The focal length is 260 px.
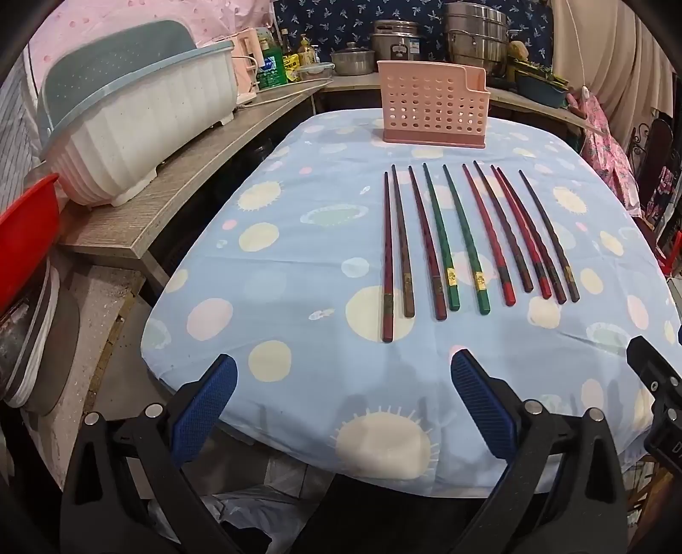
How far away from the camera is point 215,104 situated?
37.5 cm

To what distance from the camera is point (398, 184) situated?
310 millimetres

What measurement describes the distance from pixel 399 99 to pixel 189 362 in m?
0.45

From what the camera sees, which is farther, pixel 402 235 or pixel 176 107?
pixel 176 107

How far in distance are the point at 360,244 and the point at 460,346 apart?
0.435 ft

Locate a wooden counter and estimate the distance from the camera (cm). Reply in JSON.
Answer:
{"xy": [179, 188], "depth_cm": 26.7}

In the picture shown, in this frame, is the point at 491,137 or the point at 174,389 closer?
the point at 174,389

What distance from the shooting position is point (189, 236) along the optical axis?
612 mm

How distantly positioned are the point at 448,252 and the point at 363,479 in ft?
0.66

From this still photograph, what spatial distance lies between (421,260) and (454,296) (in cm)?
4.9

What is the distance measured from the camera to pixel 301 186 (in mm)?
336

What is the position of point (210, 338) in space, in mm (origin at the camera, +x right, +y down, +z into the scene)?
(-114, 54, 202)

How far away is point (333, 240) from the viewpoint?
0.850 ft

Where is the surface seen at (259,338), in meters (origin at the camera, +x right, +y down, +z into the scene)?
(-0.066, 0.049, 0.199)

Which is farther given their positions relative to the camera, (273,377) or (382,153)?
(382,153)

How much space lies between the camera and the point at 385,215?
10.80 inches

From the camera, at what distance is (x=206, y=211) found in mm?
681

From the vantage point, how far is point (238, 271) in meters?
0.25
